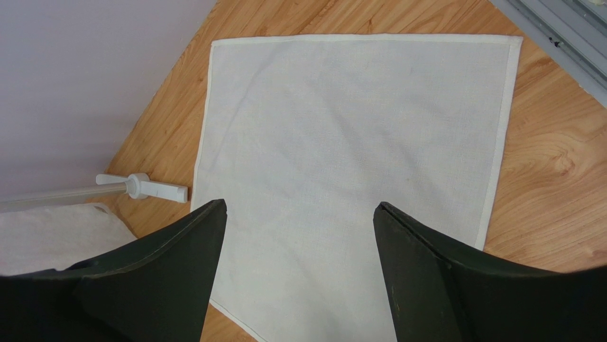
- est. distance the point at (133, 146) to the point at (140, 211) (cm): 15.9
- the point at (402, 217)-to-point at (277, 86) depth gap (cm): 37.2
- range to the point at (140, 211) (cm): 72.0
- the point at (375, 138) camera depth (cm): 39.1
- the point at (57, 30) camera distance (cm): 48.3
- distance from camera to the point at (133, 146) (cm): 74.0
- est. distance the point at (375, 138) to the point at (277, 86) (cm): 18.6
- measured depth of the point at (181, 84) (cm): 63.2
